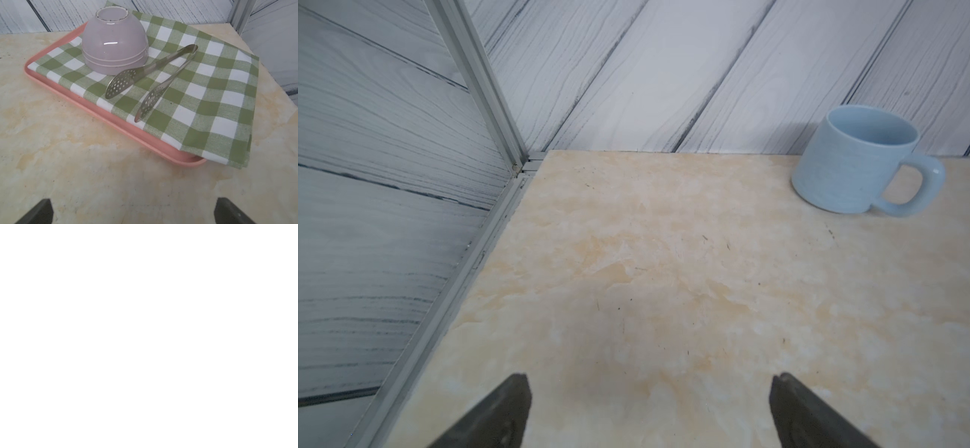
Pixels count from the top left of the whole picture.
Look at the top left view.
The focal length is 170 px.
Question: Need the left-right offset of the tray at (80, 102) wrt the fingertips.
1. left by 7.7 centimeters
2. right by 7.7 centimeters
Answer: 1

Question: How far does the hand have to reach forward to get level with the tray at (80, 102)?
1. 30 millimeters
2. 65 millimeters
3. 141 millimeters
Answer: 3

